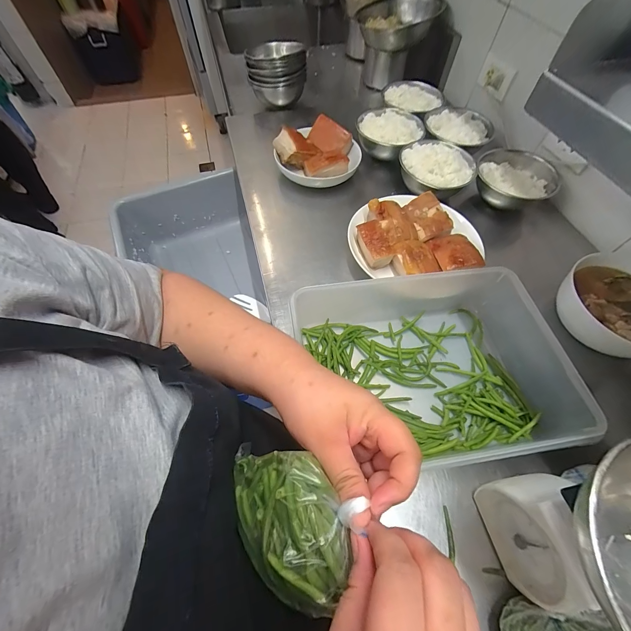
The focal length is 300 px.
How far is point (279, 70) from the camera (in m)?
0.80
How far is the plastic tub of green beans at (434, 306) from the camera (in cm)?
44.5
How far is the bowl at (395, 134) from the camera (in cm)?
75.6
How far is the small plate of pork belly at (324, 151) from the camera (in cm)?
71.3
